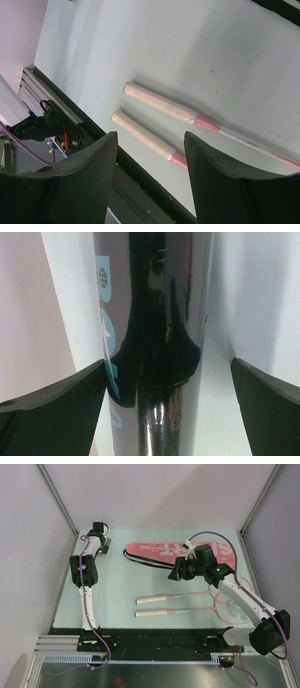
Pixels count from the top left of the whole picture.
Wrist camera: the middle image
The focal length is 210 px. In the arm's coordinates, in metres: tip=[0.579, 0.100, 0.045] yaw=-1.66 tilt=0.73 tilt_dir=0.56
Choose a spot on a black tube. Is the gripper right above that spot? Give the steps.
Black tube: pixel (154, 286)
Going straight down, the gripper lands at: (169, 359)
Offset right in the image ~ 0.014 m, ignoring height (the point only appears left of the landing spot because of the viewpoint)
Offset up in the image ~ 0.055 m
Image right, in the arm's axes = (cos(yaw), sin(yaw)) = (cos(-1.66), sin(-1.66)) = (-0.089, -0.996)
Image up, in the arm's axes = (-sin(yaw), cos(yaw)) = (0.996, -0.089)
Move = offset right * image right + offset up * image up = 0.014 * (-0.089, -0.996) + 0.055 * (0.996, -0.089) = (0.054, -0.019) m
New position = tip + move = (0.579, 0.100) + (0.054, -0.019) = (0.633, 0.081) m
Distance to move = sqrt(0.054**2 + (-0.019)**2) = 0.057 m
Lined up (within 0.02 m)? 0.057 >= 0.02, so no
